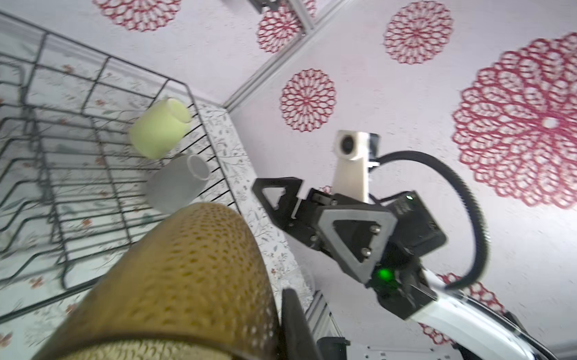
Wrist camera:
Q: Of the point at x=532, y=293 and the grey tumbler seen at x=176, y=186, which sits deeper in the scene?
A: The point at x=532, y=293.
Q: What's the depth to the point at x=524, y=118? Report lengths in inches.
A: 23.0in.
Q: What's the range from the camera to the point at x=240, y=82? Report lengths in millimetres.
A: 852mm.
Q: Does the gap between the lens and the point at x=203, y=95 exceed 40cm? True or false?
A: True.
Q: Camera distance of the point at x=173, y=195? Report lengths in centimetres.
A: 40.0cm.
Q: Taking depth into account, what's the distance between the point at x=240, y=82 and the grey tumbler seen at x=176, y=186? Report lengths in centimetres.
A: 58.3cm.
